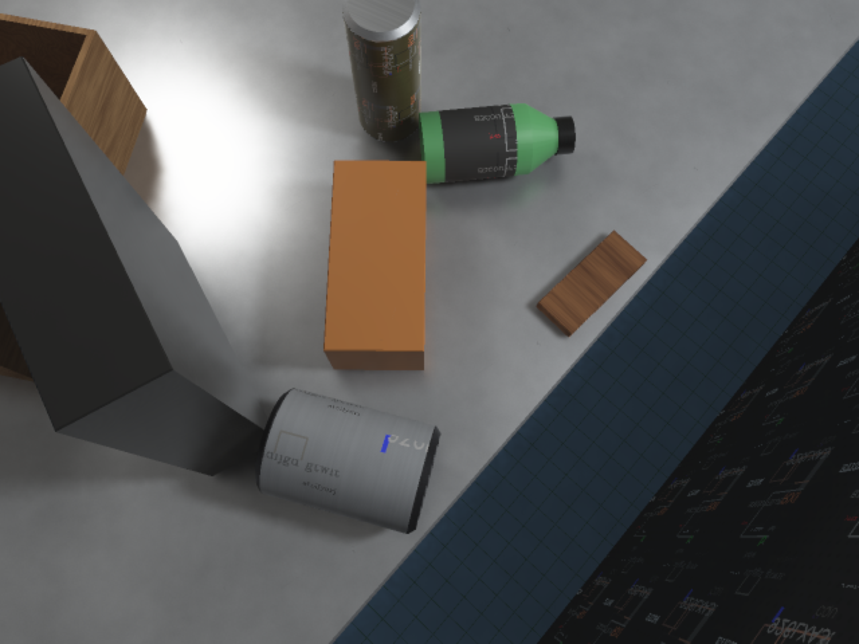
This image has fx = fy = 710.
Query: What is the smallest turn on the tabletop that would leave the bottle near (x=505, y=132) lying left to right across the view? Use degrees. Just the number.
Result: 6
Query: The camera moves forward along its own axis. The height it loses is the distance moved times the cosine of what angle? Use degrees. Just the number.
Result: 17
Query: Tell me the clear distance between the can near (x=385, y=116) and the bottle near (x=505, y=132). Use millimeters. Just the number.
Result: 4
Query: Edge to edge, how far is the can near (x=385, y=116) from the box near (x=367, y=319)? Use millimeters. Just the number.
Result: 48
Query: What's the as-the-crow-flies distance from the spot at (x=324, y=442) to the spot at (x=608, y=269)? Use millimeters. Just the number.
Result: 259
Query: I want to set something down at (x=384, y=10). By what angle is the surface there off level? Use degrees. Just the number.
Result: 0
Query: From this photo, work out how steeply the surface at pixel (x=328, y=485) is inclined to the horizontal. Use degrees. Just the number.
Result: 35
